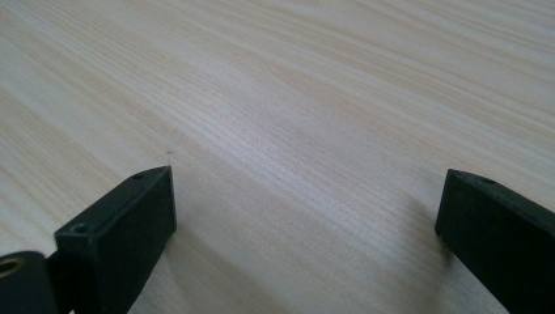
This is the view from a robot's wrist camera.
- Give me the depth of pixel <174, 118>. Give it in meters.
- 0.120 m
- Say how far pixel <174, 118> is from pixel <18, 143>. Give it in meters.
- 0.063 m
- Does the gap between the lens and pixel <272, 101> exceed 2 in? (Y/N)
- Y
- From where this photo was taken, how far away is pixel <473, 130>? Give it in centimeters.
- 11.7 cm
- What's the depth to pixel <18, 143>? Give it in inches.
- 4.5 in
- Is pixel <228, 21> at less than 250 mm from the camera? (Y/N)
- Y
